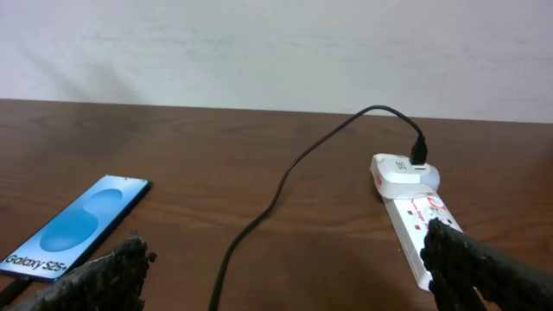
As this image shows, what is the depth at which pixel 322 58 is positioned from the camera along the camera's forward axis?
54.4 centimetres

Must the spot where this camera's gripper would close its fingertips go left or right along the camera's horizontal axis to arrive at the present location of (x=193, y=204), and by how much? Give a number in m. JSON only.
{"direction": "left", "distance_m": 0.101}

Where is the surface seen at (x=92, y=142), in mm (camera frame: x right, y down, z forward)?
(-314, -21, 480)

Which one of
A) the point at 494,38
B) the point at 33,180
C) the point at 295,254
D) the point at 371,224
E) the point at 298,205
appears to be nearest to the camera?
the point at 295,254

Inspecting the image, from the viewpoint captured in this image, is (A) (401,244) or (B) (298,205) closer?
(A) (401,244)

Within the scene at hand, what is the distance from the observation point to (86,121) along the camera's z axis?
1.802ft

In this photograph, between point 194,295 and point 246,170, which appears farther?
point 246,170

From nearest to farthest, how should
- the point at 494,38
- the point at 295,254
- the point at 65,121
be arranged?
the point at 295,254 → the point at 494,38 → the point at 65,121

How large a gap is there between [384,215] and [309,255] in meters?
0.12

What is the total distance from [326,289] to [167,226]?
0.611 ft

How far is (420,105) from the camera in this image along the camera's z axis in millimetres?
574

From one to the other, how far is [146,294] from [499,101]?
68.3cm

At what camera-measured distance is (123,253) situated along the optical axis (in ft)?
0.27

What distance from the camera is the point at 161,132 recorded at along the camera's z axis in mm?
514

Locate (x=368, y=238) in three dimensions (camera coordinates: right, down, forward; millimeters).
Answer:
(106, 93, 312)

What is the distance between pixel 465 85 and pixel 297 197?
1.414 feet

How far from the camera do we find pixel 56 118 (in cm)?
55.4

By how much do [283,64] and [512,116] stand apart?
1.575 ft

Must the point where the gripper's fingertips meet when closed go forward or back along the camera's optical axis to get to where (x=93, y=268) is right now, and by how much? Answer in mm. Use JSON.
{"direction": "back", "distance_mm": 22}

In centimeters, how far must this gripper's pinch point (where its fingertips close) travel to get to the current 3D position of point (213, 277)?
19.9

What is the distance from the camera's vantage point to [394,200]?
32.7cm

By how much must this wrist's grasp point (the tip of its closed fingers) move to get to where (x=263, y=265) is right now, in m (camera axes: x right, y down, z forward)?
(-0.010, 0.076, 0.184)

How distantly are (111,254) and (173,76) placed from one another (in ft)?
1.88

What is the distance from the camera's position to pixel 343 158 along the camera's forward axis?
1.481ft

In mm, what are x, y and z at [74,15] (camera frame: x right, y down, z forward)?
(-395, -274, 550)

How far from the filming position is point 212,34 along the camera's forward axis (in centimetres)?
54.2

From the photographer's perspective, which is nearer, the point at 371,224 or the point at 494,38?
the point at 371,224
